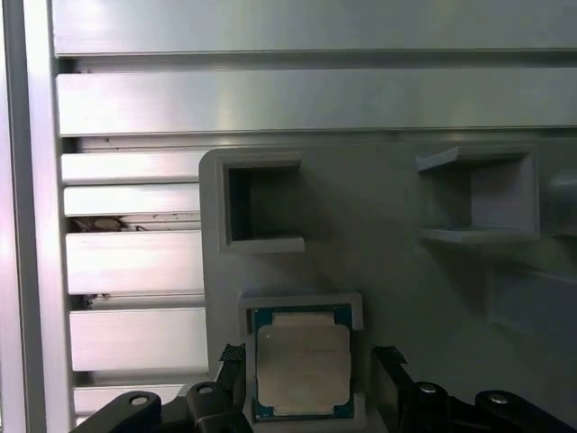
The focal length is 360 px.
[request] Report the depth value at the grey fixture plate located at (379, 252). In centimetres, please. A rough figure will do. Just the number.
[reply] 18
[request] How much distance separates the camera from the cpu located at (302, 366)? In centimetres, please. A rough figure will do. Just the number.
[reply] 16
[request] Under 40 centimeters from the camera, the point at (483, 376)? Reply YES or NO.
[reply] YES
[request] How far away does the point at (401, 346) sit from the point where this was shot? In centimetres, please. A rough figure will do. Just the number.
[reply] 18
